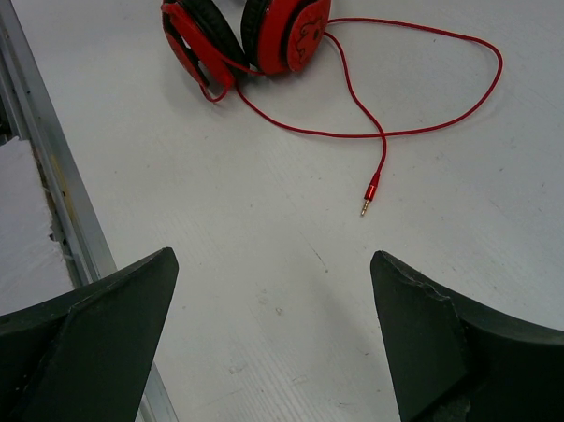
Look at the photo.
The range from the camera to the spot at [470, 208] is 27.7 centimeters.
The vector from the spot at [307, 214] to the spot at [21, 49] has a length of 51.7 centimeters.
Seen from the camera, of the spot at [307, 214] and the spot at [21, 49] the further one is the spot at [21, 49].
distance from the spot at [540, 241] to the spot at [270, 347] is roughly 21.0 centimeters
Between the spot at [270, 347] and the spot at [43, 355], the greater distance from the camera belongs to the spot at [270, 347].
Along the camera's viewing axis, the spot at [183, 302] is 30.5 centimeters out.
